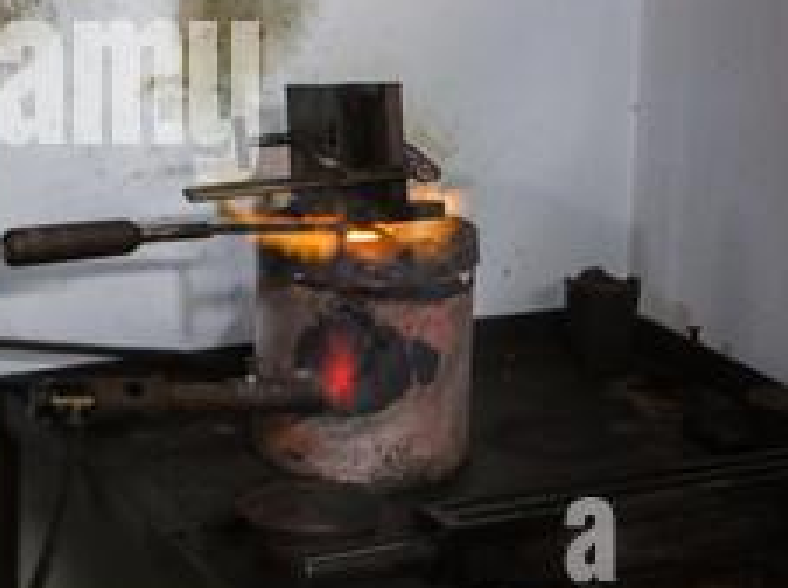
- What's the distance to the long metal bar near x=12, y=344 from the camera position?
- 3.08 m
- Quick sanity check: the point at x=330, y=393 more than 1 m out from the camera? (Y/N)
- Y
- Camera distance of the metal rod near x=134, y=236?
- 2.73 m
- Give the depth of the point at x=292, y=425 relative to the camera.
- 2.73 m
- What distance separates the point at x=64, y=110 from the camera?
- 3.07 m
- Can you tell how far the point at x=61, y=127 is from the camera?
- 3.08 m
